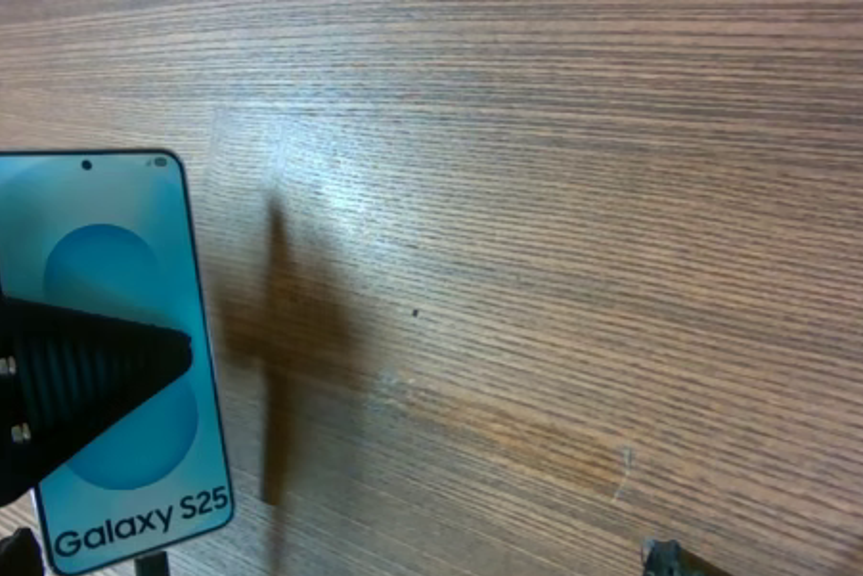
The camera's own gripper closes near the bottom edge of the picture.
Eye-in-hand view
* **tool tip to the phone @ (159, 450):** 13.9 centimeters.
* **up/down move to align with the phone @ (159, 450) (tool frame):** Down 5.4 centimeters.
